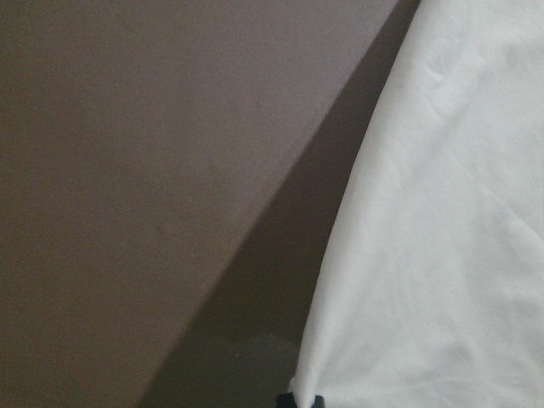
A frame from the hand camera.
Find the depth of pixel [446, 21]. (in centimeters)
23 cm
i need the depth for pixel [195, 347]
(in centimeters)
19 cm
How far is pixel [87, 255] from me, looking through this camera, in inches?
7 in
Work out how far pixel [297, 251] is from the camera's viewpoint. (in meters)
0.21 m
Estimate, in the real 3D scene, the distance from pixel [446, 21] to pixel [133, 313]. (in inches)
9 in
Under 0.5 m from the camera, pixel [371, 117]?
Yes
